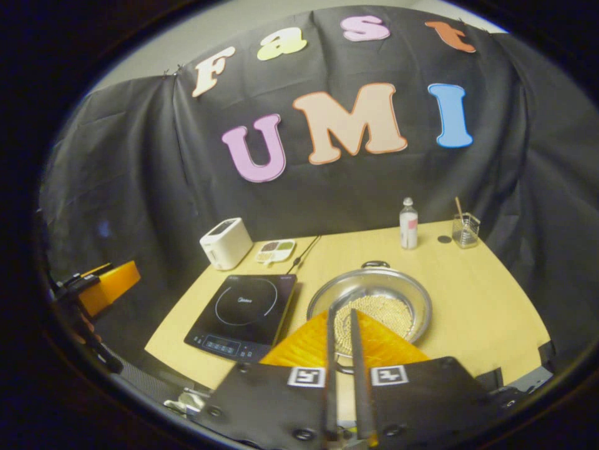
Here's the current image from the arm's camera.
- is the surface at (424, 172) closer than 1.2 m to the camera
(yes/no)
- Yes
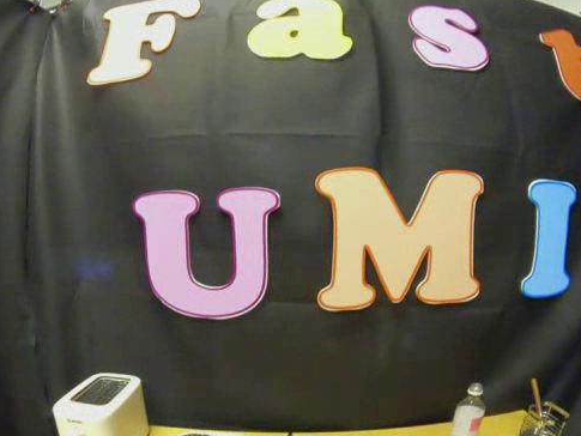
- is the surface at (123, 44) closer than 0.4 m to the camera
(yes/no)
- No
